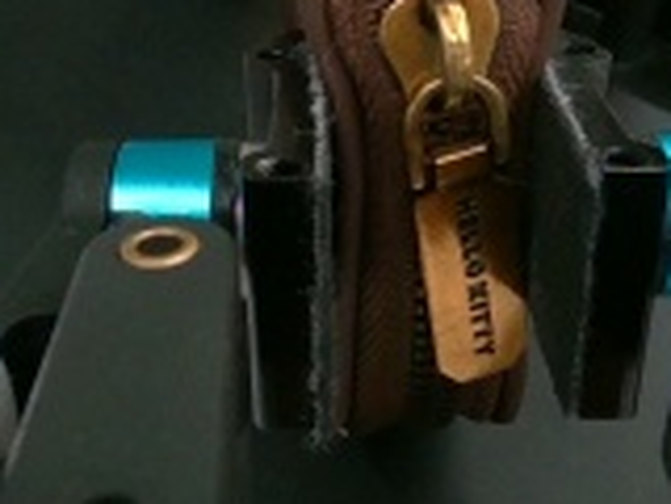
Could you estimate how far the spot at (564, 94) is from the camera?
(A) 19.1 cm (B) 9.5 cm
B
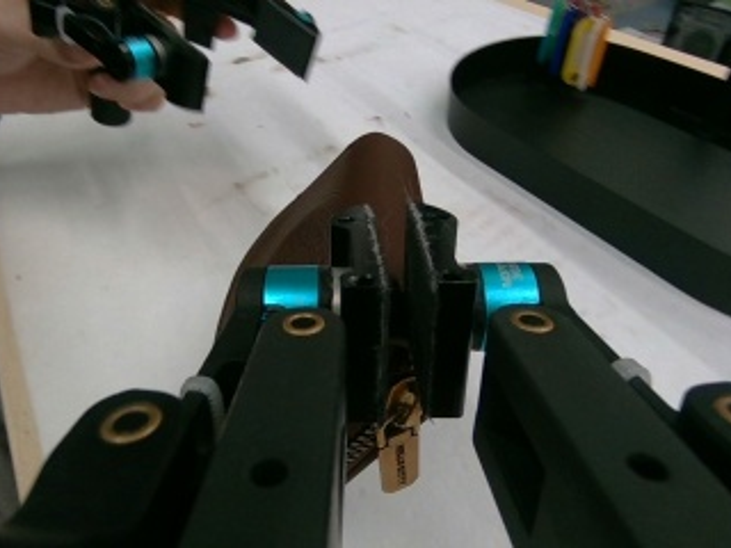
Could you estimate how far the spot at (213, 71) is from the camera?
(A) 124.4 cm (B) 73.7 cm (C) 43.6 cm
C
